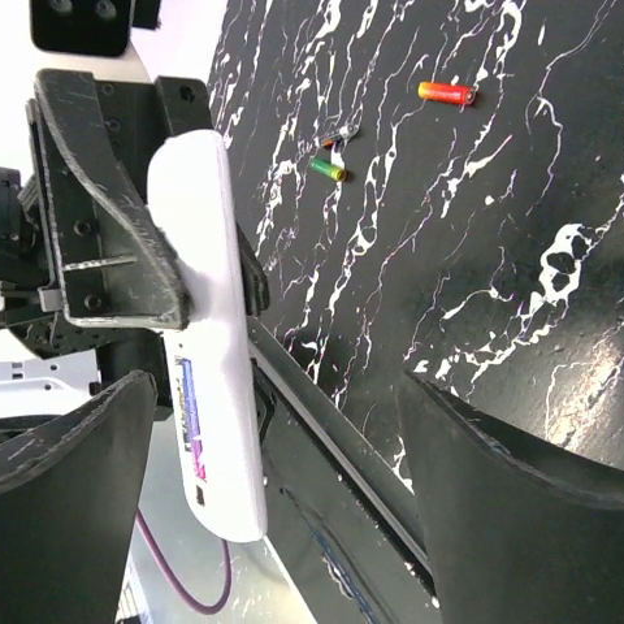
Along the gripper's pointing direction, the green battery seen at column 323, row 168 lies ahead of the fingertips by 29.8 centimetres.
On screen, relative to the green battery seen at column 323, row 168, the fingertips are lower.
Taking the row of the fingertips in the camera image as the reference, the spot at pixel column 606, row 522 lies below it.
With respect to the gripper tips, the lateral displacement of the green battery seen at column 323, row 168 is 3.7 centimetres to the right.
